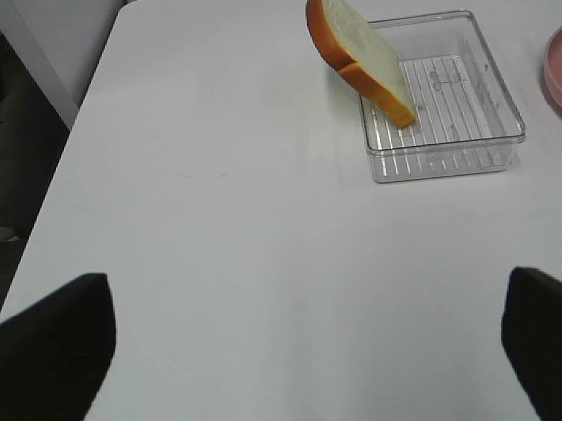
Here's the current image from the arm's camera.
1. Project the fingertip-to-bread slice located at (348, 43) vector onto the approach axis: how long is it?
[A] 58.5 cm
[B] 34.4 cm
B
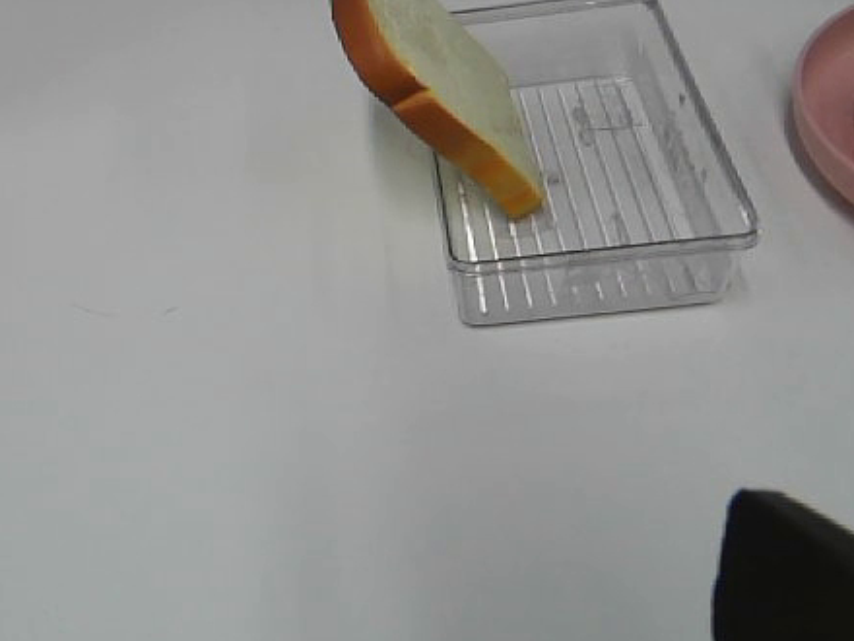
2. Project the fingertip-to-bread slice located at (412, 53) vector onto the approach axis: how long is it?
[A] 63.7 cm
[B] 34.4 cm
B
